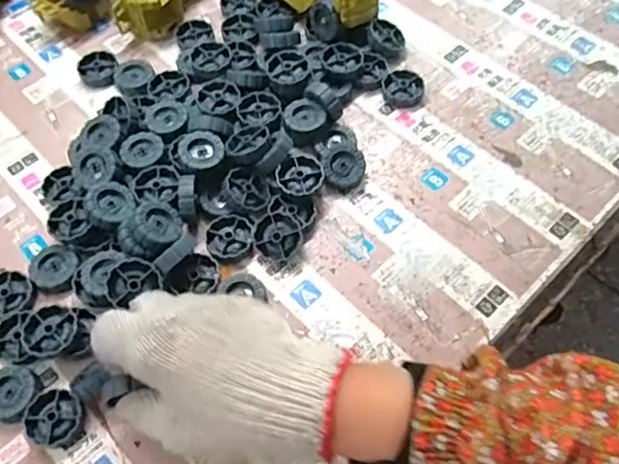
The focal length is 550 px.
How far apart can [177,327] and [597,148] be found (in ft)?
1.314

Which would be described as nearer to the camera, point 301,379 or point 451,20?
point 301,379

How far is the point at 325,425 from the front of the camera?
0.267 meters

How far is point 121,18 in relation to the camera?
55.9cm

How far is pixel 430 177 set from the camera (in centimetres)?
48.1

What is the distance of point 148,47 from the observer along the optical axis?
1.902 ft

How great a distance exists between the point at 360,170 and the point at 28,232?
288 mm

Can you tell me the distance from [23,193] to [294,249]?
250 mm

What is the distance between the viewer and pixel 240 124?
0.498 m

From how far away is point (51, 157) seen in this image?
20.16 inches

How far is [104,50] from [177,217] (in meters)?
0.251

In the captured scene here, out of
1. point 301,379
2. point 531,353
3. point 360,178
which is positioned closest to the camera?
point 301,379

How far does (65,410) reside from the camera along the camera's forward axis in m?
0.380

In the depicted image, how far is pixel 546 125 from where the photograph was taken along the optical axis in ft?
1.656

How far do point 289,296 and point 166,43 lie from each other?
315mm

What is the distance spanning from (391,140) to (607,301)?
2.891ft

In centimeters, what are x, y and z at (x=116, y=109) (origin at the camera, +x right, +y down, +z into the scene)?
(-17.2, -10.8, 49.9)

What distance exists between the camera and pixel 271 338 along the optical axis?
30.5 cm

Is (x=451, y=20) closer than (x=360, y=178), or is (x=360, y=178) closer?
(x=360, y=178)

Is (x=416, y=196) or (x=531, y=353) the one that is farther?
(x=531, y=353)

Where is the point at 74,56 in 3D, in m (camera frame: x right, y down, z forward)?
(-0.241, -0.180, 0.576)

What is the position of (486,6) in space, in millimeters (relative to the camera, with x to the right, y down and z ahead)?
(187, -237, 590)

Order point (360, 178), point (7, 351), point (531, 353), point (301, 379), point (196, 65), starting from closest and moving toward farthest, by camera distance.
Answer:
point (301, 379) < point (7, 351) < point (360, 178) < point (196, 65) < point (531, 353)
